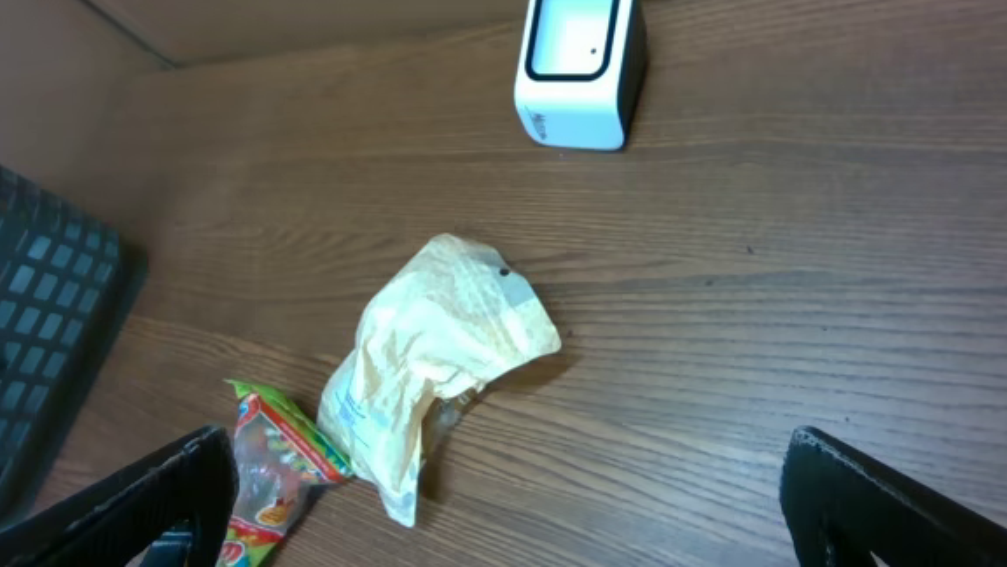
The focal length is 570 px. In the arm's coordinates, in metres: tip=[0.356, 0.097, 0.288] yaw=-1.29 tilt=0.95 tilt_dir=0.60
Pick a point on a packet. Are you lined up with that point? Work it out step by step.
Packet: at (453, 322)
Spot straight below the gripper: (701, 506)
Gap right in the picture: about -0.146 m
Gap up in the picture: about 0.116 m
Picture right, in the arm's axes = (cos(yaw), sin(yaw)) = (cos(-1.29), sin(-1.29)) = (0.277, -0.961)
Picture up, in the arm's axes = (-sin(yaw), cos(yaw)) = (0.961, 0.277)
Move = gap right * picture right + gap up * picture up = -0.146 * (0.277, -0.961) + 0.116 * (0.961, 0.277) = (0.071, 0.172) m
New position = tip + move = (0.356, 0.097) + (0.071, 0.172) = (0.427, 0.269) m
Distance to move = sqrt(0.071^2 + 0.172^2) = 0.186 m
Lined up (within 0.02 m)? 0.186 >= 0.02, so no
